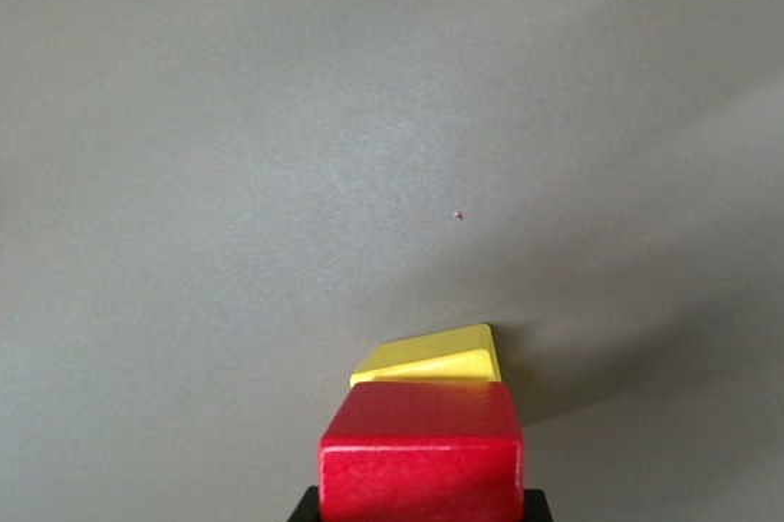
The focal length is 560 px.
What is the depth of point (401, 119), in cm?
22.3
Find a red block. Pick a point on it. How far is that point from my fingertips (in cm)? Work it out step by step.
Where the fingertips would meet: at (424, 517), depth ~ 16.4 cm
Red block: at (418, 458), depth ~ 13.8 cm
Ahead = object depth - fingertip depth = 13.8 - 16.4 = -2.6 cm
Right of the fingertips ~ 0.0 cm
Down from the fingertips ~ -2.5 cm
Total distance = sqrt(ahead**2 + right**2 + down**2) = sqrt((-2.6)**2 + 0.0**2 + (-2.5)**2) = 3.6 cm
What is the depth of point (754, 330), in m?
0.231
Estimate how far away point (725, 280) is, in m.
0.228
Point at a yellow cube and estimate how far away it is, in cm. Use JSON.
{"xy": [450, 354], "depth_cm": 19.2}
